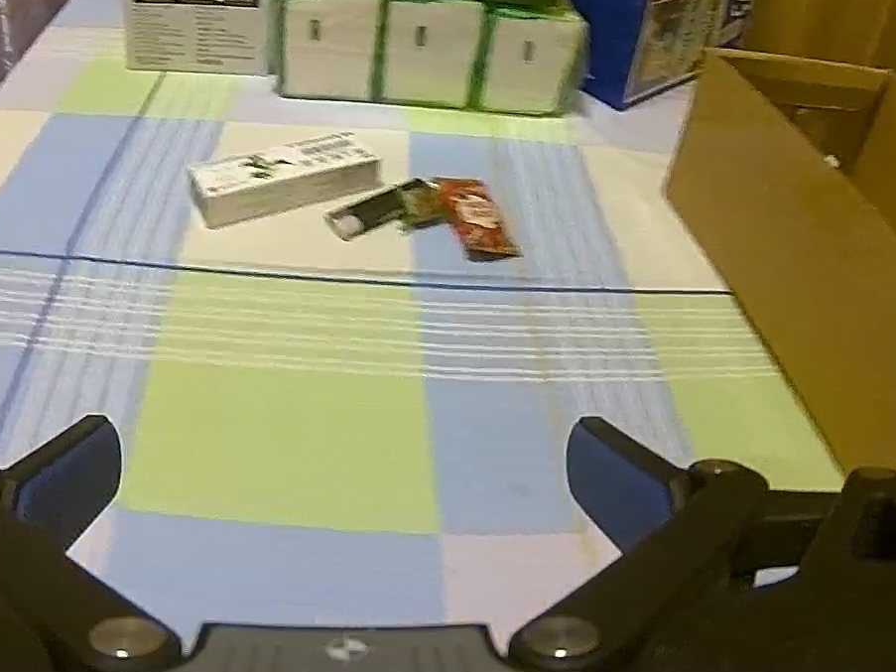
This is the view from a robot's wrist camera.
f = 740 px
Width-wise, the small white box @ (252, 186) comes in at 0.044m.
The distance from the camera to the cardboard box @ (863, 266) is 0.330m.
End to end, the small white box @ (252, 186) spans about 0.129m.
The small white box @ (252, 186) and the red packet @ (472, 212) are 0.145m apart.
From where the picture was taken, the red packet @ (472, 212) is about 0.484m away.
